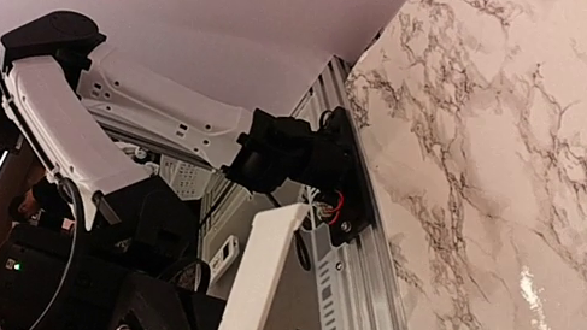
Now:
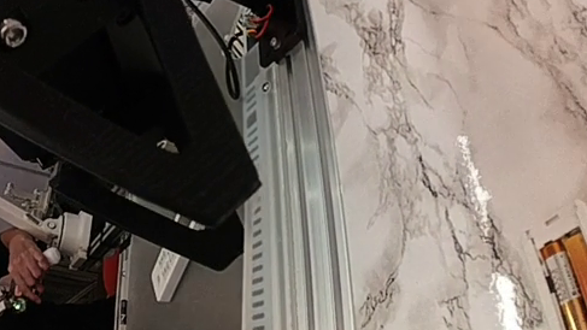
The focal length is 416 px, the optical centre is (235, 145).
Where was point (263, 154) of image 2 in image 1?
[340, 326]
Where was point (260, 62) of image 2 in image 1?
[332, 240]
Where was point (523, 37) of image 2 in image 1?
[563, 245]
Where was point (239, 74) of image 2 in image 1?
[309, 246]
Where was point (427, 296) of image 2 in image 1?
out of view
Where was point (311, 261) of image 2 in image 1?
out of view
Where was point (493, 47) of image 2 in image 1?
[539, 252]
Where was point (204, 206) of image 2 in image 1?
moved
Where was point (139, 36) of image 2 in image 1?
moved
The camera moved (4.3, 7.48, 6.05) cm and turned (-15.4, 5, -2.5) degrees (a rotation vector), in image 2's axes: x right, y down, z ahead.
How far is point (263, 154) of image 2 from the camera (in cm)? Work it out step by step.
Same point in image 1: (340, 326)
Lens distortion: too large to triangulate
Depth ~ 40.2 cm
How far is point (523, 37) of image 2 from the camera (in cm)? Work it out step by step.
Same point in image 1: (563, 245)
Lens distortion: too large to triangulate
Depth ~ 18.9 cm
